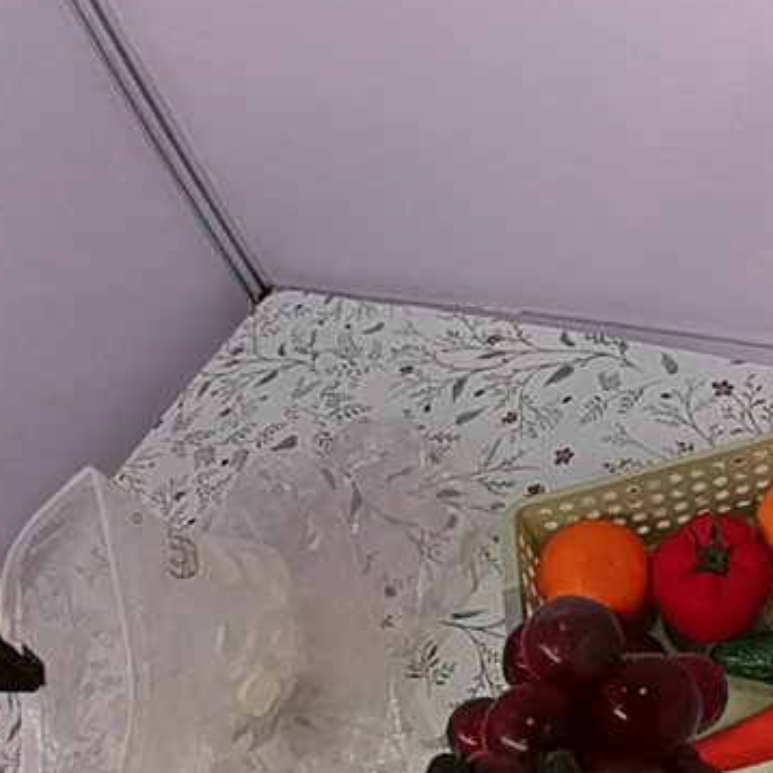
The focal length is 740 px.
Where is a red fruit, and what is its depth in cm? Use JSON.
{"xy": [711, 573], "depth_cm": 42.1}
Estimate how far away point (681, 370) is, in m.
0.63
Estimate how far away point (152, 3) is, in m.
0.65
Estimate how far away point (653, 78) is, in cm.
49.0
